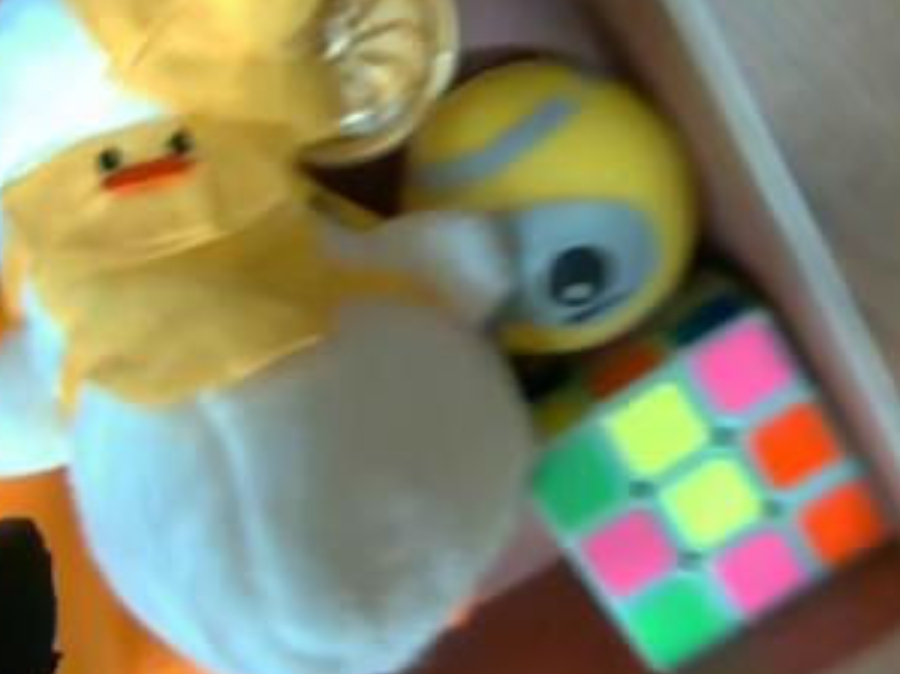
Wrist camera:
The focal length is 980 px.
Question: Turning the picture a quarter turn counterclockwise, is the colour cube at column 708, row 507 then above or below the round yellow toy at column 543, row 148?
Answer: above

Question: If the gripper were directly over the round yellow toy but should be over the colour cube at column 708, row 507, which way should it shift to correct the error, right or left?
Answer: right

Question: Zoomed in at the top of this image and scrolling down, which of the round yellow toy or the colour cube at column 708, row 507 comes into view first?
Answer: the round yellow toy

